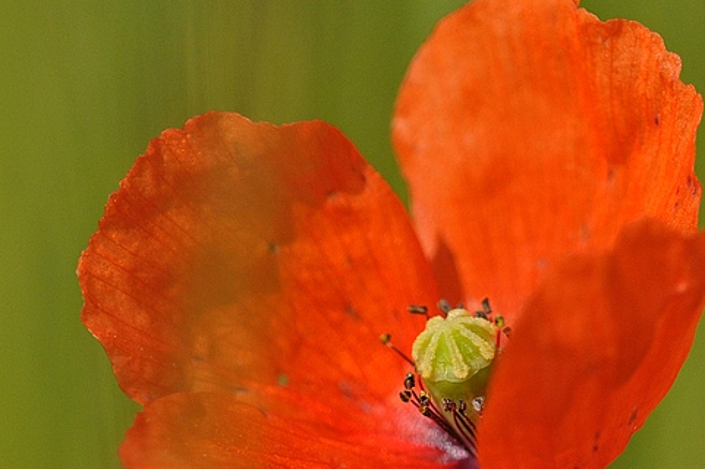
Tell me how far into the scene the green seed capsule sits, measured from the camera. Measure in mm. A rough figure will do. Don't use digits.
One hundred eighty-seven millimetres

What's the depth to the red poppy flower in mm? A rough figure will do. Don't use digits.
One hundred ninety-five millimetres

